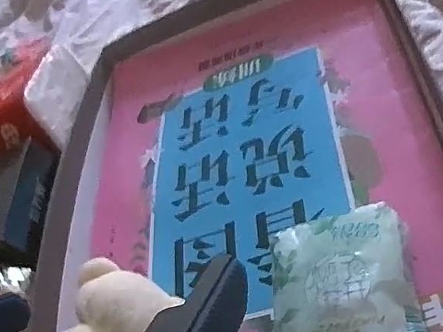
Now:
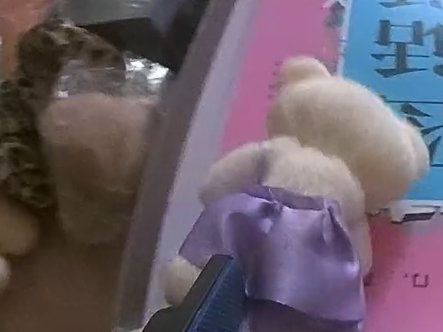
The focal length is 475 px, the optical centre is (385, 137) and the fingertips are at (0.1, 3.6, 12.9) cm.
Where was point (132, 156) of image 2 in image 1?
out of view
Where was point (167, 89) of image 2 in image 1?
[31, 287]
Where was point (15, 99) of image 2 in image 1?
out of view
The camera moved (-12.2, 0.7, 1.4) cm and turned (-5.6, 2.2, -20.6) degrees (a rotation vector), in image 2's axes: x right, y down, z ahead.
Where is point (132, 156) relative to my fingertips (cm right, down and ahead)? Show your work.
In image 1: out of view, so can't triangulate
Depth by eye ≈ 15.2 cm
Right of the camera ≈ -9.0 cm
Down from the camera ≈ 0.7 cm
From the fingertips = (right, down, depth) - fingertips = (-9.0, 0.7, 15.2) - (0.1, 3.6, 12.9) = (-9.1, -2.9, 2.3) cm
Would the fingertips close on that exact spot? no
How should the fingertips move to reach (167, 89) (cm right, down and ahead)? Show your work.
In image 1: (31, 287)
Lens distortion: too large to triangulate
Depth by eye ≈ 17.2 cm
Right of the camera ≈ -8.6 cm
Down from the camera ≈ -1.9 cm
From the fingertips = (right, down, depth) - fingertips = (-8.6, -1.9, 17.2) - (0.1, 3.6, 12.9) = (-8.7, -5.5, 4.3) cm
Would the fingertips close on that exact spot? no
